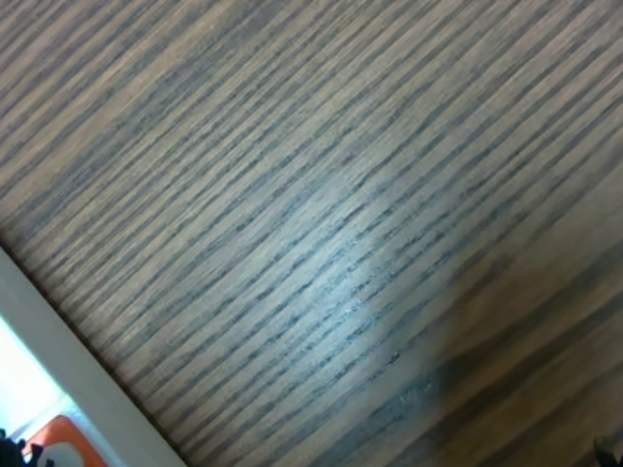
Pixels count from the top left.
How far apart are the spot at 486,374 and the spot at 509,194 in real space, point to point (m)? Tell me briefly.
Somewhere around 0.036 m.
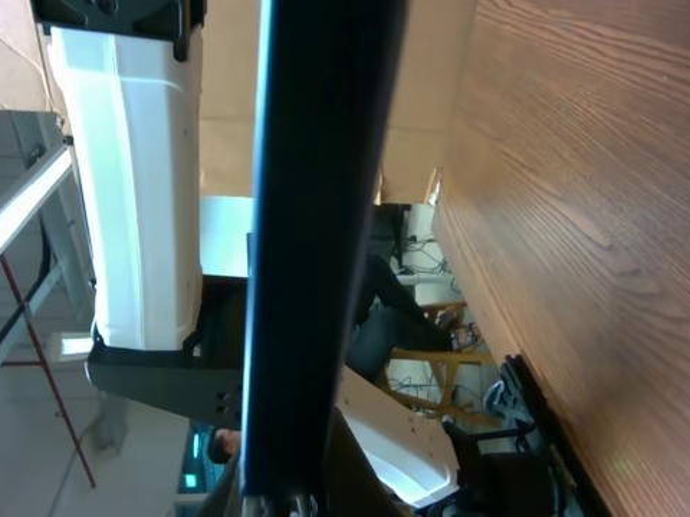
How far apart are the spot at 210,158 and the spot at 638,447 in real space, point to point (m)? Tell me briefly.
Somewhere around 0.779 m.
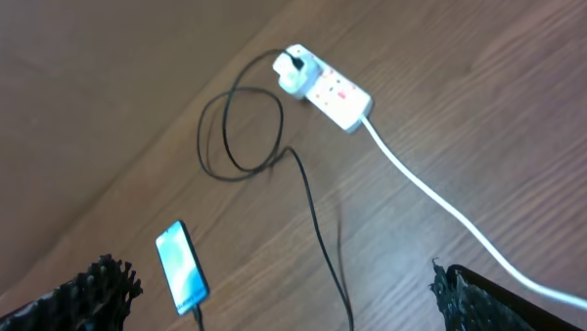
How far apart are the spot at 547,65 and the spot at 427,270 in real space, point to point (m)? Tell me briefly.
Somewhere around 0.308 m.
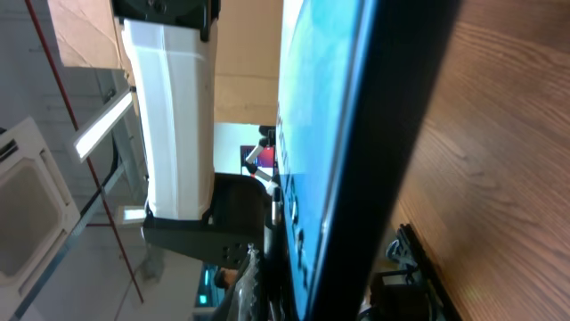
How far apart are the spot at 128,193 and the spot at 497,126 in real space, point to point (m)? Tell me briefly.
Somewhere around 5.270 m.
